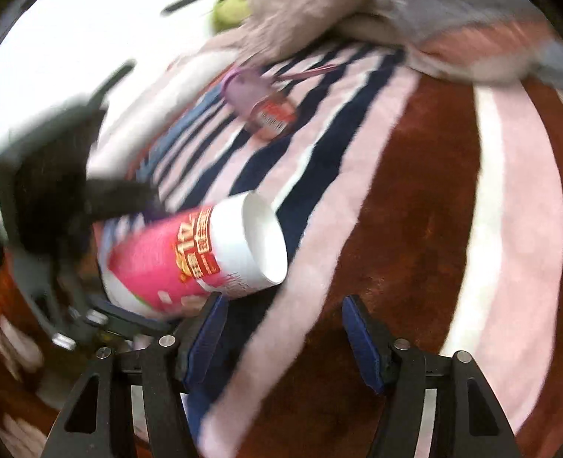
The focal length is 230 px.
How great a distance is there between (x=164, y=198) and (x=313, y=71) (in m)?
0.321

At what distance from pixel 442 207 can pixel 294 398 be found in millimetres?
155

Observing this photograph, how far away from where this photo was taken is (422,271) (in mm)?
115

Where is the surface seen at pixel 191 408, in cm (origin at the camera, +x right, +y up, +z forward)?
(-7.8, -15.1, 14.0)

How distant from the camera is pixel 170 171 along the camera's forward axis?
34.9cm

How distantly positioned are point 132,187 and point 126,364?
0.187 metres

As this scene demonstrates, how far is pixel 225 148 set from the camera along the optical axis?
297mm

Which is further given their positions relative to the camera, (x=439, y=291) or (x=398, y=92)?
(x=398, y=92)

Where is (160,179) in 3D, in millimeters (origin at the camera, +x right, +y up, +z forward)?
(-210, 88, 354)

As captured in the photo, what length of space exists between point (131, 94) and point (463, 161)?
103.5 cm

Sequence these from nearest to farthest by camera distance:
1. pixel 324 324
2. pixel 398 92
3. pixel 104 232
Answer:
pixel 324 324
pixel 398 92
pixel 104 232

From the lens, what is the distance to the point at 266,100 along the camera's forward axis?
23.5 cm

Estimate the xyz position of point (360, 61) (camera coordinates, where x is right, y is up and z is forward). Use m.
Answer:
(0.129, 0.279, 0.288)

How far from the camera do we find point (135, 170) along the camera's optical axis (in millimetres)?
442

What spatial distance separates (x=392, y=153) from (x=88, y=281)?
0.828 ft

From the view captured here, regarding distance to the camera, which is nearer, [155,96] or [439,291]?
[439,291]

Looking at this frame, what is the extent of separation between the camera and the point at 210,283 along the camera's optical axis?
129mm

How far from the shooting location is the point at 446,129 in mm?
149

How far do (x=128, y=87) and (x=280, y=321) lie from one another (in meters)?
1.010

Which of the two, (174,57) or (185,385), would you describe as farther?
(174,57)

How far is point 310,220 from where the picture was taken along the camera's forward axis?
0.171m

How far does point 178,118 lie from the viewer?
485mm

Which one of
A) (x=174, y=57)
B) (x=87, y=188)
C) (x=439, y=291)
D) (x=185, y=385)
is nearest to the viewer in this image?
(x=185, y=385)
